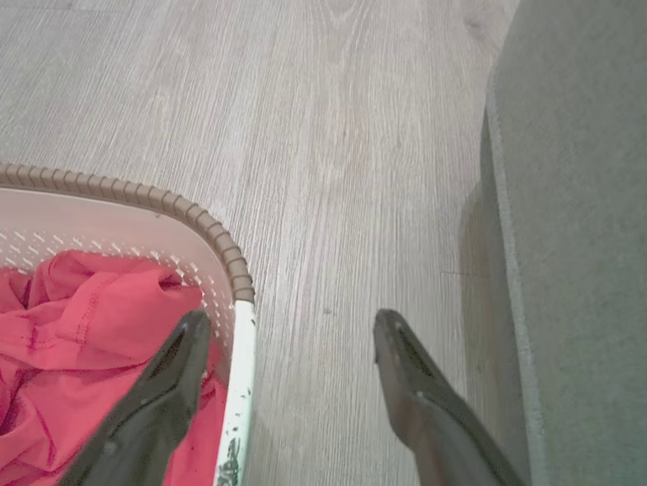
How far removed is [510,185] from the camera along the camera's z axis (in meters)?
0.256

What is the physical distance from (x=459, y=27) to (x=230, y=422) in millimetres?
523

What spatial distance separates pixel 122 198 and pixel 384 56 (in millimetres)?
371

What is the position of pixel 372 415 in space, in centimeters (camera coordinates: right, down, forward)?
(3.5, 12.7, 30.6)

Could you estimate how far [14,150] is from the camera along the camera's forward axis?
15.41 inches

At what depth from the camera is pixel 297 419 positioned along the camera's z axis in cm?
30.0

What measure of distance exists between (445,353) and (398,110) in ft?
0.823

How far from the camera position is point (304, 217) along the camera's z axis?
37.8cm

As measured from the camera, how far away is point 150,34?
0.478 metres

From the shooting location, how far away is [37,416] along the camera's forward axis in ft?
0.725

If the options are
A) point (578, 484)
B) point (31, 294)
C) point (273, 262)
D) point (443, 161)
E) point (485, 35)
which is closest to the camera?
point (578, 484)

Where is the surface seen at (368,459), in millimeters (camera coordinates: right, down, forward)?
(31, 152, 291)

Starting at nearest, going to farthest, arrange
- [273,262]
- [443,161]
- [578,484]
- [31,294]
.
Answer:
[578,484], [31,294], [273,262], [443,161]

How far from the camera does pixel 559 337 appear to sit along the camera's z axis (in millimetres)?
196

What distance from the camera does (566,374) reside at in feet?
0.616

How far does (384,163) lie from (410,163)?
2.5cm

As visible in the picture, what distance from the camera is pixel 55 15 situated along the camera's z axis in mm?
487

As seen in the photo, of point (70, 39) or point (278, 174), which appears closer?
point (278, 174)

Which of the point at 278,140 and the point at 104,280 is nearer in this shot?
the point at 104,280

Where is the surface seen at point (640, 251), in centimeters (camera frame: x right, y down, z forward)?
(11.5, 0.3, 15.9)

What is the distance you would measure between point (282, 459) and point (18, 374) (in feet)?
0.589

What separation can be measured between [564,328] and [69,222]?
0.257 m

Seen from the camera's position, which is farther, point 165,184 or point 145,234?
point 165,184
